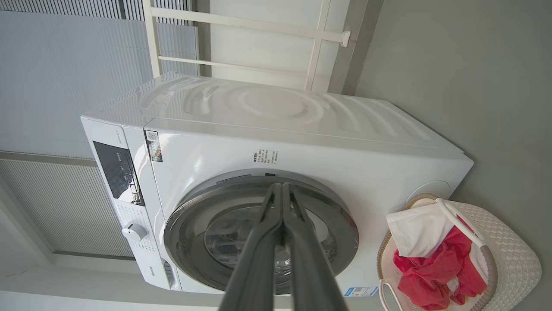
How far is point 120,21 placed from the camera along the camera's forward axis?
1.119 m

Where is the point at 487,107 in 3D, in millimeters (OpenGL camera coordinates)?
(497, 153, -467)

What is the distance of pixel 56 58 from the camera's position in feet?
3.891

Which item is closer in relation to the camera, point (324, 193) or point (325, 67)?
point (324, 193)

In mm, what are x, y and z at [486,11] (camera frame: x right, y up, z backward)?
(513, 389, -465)

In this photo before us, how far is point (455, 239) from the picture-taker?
445 millimetres

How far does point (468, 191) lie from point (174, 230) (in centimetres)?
71.5

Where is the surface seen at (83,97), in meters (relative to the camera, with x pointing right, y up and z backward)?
(-1.239, 0.490, -1.327)

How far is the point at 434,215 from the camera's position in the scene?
44.7 centimetres

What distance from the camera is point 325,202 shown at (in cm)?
44.6

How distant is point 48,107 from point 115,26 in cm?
74.5

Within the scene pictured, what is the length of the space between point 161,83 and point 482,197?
0.936 m

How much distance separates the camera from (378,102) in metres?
0.799

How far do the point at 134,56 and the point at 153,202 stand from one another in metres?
1.168

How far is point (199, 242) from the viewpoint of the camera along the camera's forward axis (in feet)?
1.835

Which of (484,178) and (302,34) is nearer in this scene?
(484,178)

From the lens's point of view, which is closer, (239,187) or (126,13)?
(239,187)

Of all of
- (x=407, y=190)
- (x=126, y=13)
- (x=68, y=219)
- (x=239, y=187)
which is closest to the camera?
(x=239, y=187)

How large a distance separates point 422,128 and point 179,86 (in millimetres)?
740

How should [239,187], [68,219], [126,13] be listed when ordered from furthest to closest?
1. [68,219]
2. [126,13]
3. [239,187]

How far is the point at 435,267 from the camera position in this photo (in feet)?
1.419

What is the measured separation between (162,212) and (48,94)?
4.984 ft

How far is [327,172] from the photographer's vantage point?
0.464 m
